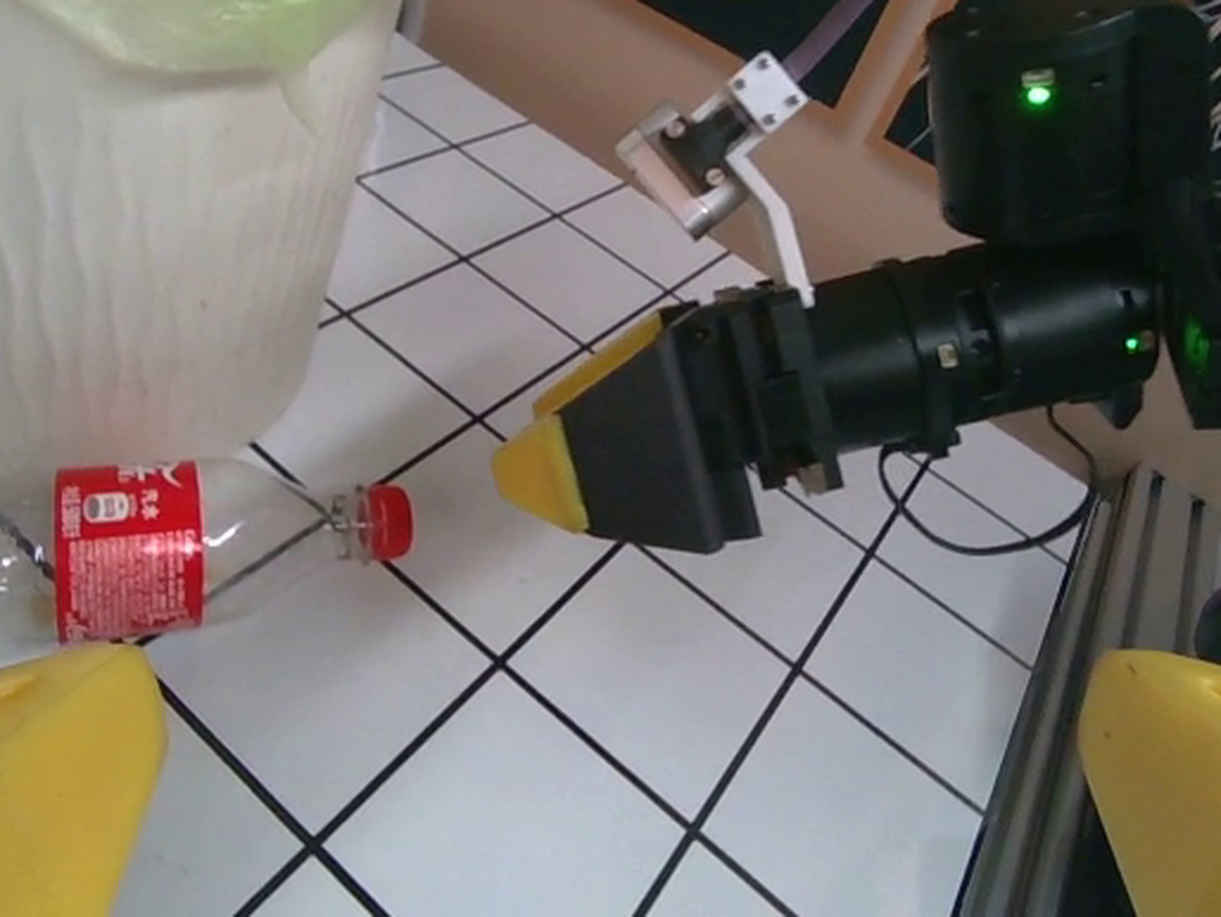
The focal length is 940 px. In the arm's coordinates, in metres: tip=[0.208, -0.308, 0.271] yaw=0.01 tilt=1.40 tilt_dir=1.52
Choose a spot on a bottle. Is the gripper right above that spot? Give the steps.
Bottle: at (127, 547)
Going straight down, the gripper lands: below the image
Gap right in the image ≈ -0.107 m
Gap up in the image ≈ 0.158 m
Image right, in the arm's axes = (cos(yaw), sin(yaw)) = (cos(0.01), sin(0.01)) = (1.000, 0.010)
Image up, in the arm's axes = (-sin(yaw), cos(yaw)) = (-0.010, 1.000)
Move = gap right × image right + gap up × image up = -0.107 × (1.000, 0.010) + 0.158 × (-0.010, 1.000) = (-0.109, 0.157) m
New position = tip + move = (0.208, -0.308) + (-0.109, 0.157) = (0.099, -0.151) m
Length of the move = √((-0.109)² + 0.157²) = 0.191 m
Lined up (within 0.02 m)? 0.191 ≥ 0.02, so no
